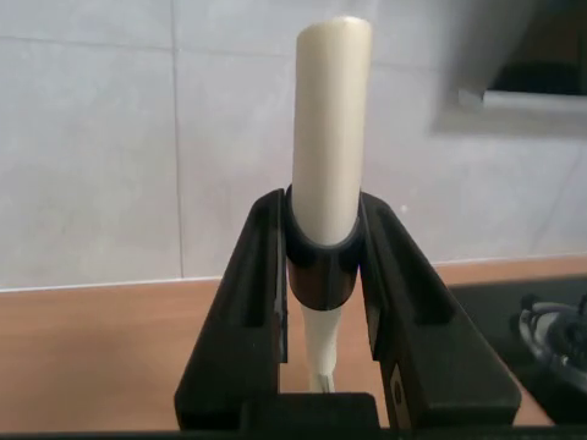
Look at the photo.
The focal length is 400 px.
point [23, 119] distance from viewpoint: 56 cm.
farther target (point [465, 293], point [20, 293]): Point [465, 293].
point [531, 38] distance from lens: 59 cm.
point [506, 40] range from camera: 65 cm.
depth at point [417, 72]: 66 cm.
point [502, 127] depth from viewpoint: 76 cm.
